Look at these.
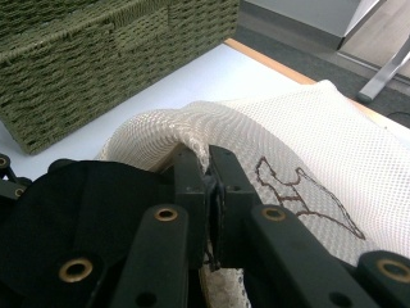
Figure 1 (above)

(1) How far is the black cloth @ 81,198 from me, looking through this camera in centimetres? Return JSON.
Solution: {"estimate_cm": 12.9}
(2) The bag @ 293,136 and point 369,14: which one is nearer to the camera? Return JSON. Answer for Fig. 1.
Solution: {"estimate": "bag @ 293,136"}
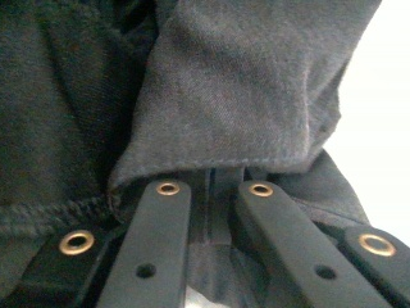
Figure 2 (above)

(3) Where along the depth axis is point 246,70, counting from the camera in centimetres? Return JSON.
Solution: {"estimate_cm": 8.9}
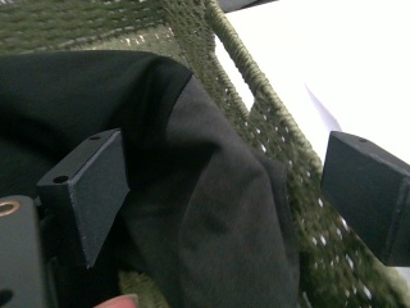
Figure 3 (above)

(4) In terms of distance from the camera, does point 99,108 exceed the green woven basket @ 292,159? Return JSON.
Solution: {"estimate": false}
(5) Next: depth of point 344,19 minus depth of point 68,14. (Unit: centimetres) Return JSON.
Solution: {"estimate_cm": 6.9}
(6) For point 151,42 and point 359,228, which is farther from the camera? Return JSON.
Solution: {"estimate": "point 151,42"}
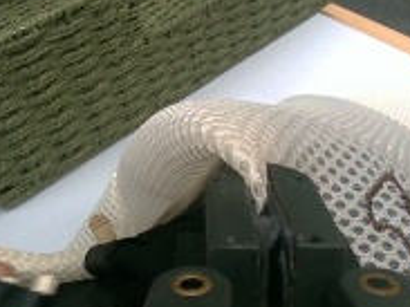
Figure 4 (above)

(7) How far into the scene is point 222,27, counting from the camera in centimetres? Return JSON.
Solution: {"estimate_cm": 40.1}
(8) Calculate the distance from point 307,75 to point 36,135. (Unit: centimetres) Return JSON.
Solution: {"estimate_cm": 22.7}
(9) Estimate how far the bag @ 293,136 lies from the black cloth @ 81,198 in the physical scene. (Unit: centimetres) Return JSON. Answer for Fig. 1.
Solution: {"estimate_cm": 28.2}
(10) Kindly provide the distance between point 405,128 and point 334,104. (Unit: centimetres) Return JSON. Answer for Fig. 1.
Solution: {"estimate_cm": 10.0}
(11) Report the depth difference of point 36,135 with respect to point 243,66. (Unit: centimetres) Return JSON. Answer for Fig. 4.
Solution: {"estimate_cm": -10.1}
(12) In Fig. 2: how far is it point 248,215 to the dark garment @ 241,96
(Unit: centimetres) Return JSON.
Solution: {"estimate_cm": 3.8}
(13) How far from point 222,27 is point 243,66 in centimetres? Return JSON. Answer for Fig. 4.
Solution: {"estimate_cm": 4.6}
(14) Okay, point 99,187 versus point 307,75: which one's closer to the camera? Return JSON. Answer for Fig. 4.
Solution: {"estimate": "point 99,187"}
